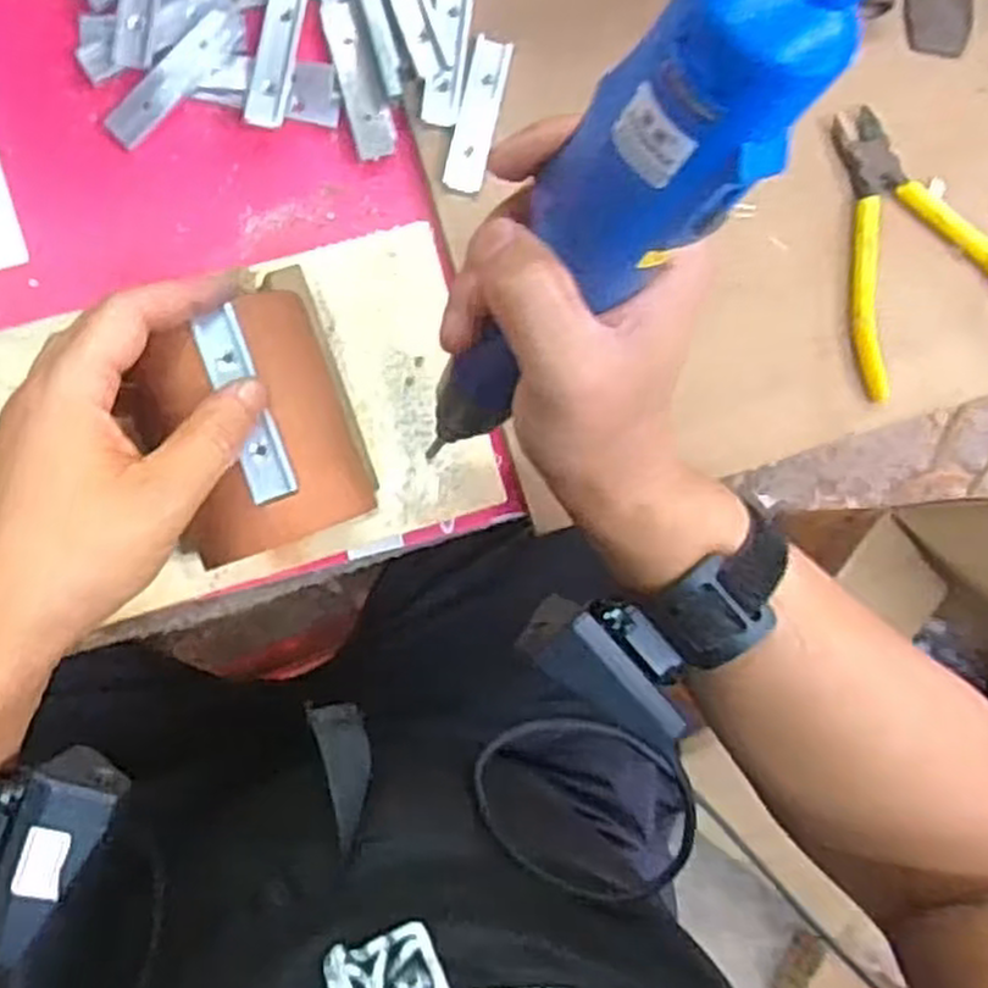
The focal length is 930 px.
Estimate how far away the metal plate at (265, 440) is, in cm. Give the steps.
Edges: (210, 313), (278, 500)
True span ~ 7.9 cm
Span in the image = sqrt((278 - 210)**2 + (500 - 313)**2) = 199 px
Depth = focal length * true span / span in the image = 930 * 7.9 / 199 = 36.9 cm
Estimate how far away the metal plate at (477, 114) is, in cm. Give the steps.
Edges: (495, 40), (459, 193)
True span ~ 7.9 cm
Span in the image = sqrt((495 - 459)**2 + (193 - 40)**2) = 157 px
Depth = focal length * true span / span in the image = 930 * 7.9 / 157 = 46.8 cm
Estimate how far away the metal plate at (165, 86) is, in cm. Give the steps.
Edges: (114, 139), (239, 13)
True span ~ 8.6 cm
Span in the image = sqrt((239 - 114)**2 + (139 - 13)**2) = 177 px
Depth = focal length * true span / span in the image = 930 * 8.6 / 177 = 45.2 cm
